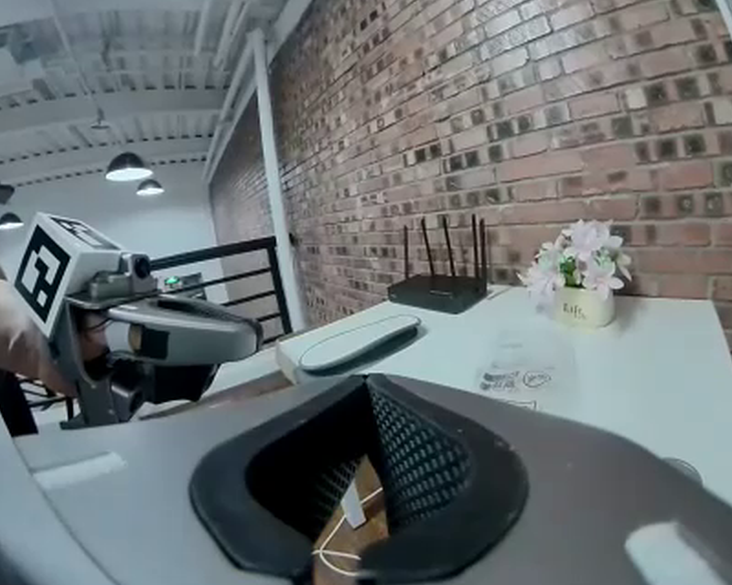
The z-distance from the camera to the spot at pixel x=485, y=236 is 31.2 inches.
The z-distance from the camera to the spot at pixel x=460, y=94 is 26.8 inches.
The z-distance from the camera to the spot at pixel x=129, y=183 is 138.5 inches.
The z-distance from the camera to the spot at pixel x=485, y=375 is 16.7 inches.
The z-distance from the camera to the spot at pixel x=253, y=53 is 60.1 inches.
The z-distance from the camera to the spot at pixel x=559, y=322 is 20.1 inches.
